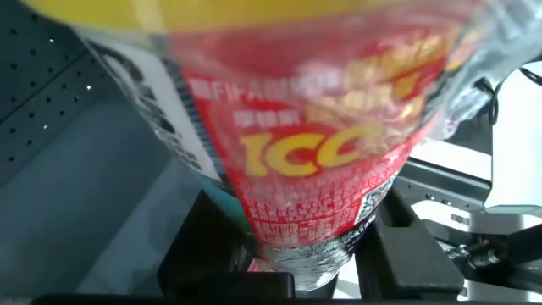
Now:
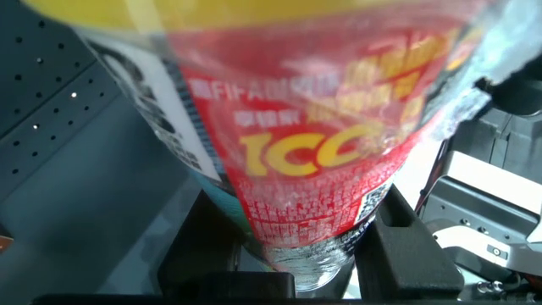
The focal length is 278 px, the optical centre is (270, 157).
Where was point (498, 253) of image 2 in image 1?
[460, 220]
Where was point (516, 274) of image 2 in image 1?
[477, 236]
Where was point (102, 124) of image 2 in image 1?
[92, 114]
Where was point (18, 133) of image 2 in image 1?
[14, 120]
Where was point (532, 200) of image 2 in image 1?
[485, 169]
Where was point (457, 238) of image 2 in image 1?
[425, 212]
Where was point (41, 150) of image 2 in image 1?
[36, 138]
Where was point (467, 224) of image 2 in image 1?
[432, 198]
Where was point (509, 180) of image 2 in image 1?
[465, 156]
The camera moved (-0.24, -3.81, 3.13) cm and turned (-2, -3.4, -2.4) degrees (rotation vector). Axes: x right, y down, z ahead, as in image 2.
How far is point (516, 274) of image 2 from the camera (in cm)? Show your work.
Same point in image 1: (477, 236)
Lens distortion: small
Corrected for the turn = (477, 236) rotated by (2, 3.4, 2.4) degrees = (498, 238)
Shift in y = 238 − 274 = -36 px
Pixels from centre = 238 − 157 = 81 px
Depth = (focal length × move down − pixels from centre × move ahead) / shift = (278 × (-3.81) − 81 × 3.13) / (-36) = (-1059.18 − 253.53) / (-36) = -1312.71 / (-36) = 36.5 cm
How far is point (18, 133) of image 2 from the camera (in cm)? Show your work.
Same point in image 1: (14, 120)
Lens distortion: small
Corrected for the turn = (14, 120) rotated by (2, 3.4, 2.4) degrees = (43, 102)
Shift in y = 102 − 133 = -31 px
Pixels from centre = 102 − 157 = -55 px
Depth = (focal length × move down − pixels from centre × move ahead) / shift = (278 × (-3.81) − (-55) × 3.13) / (-31) = (-1059.18 − (-172.15)) / (-31) = -887.03 / (-31) = 28.6 cm
